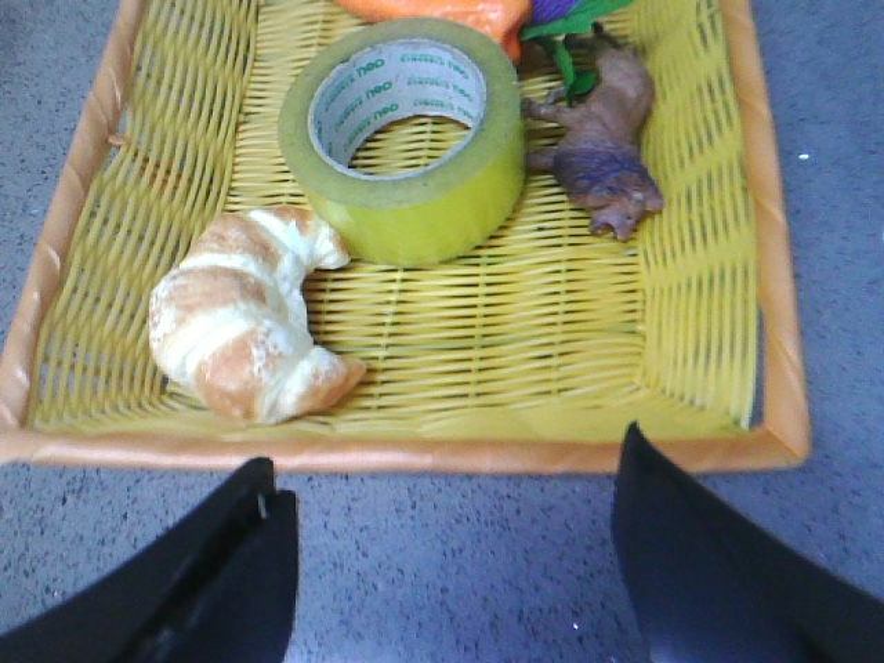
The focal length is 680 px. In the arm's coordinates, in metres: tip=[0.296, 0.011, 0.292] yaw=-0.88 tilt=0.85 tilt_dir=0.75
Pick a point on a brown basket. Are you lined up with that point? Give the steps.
Brown basket: at (517, 352)
Going straight down, the gripper lands at: (487, 602)
Gap right in the picture ≈ 0.019 m
Gap up in the picture ≈ 0.101 m
Picture right, in the arm's axes = (cos(yaw), sin(yaw)) = (cos(-0.88), sin(-0.88)) = (0.637, -0.771)
Picture up, in the arm's axes = (-sin(yaw), cos(yaw)) = (0.771, 0.637)
Move = gap right × picture right + gap up × picture up = 0.019 × (0.637, -0.771) + 0.101 × (0.771, 0.637) = (0.090, 0.050) m
Target = tip + move = (0.296, 0.011) + (0.090, 0.050) = (0.386, 0.061) m
Length of the move = √(0.090² + 0.050²) = 0.103 m
Lined up (within 0.02 m)? 0.103 ≥ 0.02, so no
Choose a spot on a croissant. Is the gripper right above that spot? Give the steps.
Croissant: at (231, 339)
Going straight down, the gripper lands at: (487, 602)
Gap right in the picture ≈ -0.091 m
Gap up in the picture ≈ 0.088 m
Picture right, in the arm's axes = (cos(yaw), sin(yaw)) = (cos(-0.88), sin(-0.88)) = (0.637, -0.771)
Picture up, in the arm's axes = (-sin(yaw), cos(yaw)) = (0.771, 0.637)
Move = gap right × picture right + gap up × picture up = -0.091 × (0.637, -0.771) + 0.088 × (0.771, 0.637) = (0.010, 0.126) m
Target = tip + move = (0.296, 0.011) + (0.010, 0.126) = (0.306, 0.137) m
Length of the move = √(0.010² + 0.126²) = 0.126 m
Lined up (within 0.02 m)? 0.126 ≥ 0.02, so no
